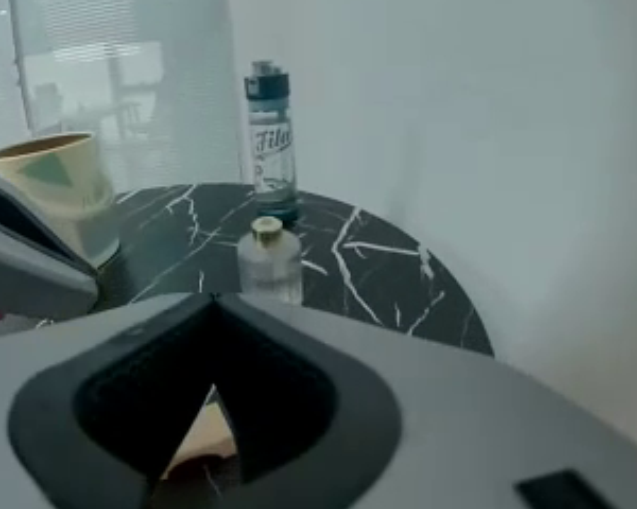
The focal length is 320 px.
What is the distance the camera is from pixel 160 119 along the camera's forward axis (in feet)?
4.12

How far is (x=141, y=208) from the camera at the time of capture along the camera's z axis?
0.58 metres

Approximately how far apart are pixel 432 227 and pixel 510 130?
9.39 inches

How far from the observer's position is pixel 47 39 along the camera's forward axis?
88.5 cm

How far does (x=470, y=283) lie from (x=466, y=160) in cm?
18.6

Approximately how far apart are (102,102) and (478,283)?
1.54 metres

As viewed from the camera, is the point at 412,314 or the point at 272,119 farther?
the point at 272,119

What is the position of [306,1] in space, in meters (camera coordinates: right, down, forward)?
(0.009, -0.798, 0.830)

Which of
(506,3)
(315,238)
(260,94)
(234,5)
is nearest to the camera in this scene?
(506,3)

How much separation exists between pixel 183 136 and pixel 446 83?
1238mm

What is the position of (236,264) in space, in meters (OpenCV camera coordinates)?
(-0.108, 0.016, 0.436)

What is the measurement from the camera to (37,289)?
0.11 m

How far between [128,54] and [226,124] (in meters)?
0.58

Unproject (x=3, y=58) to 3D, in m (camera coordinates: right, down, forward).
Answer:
(-1.492, -0.831, 0.843)

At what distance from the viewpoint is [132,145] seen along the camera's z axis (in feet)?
4.20

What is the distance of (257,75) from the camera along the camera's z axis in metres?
0.40

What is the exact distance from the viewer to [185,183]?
4.752 ft

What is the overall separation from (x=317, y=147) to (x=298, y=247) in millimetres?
802

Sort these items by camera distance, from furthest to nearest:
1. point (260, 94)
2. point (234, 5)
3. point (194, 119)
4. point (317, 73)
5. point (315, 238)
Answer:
point (194, 119), point (234, 5), point (317, 73), point (315, 238), point (260, 94)

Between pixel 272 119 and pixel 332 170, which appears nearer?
pixel 272 119

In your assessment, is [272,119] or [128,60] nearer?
[272,119]

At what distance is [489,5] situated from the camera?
32.1 centimetres

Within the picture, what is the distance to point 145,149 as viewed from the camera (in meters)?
1.31
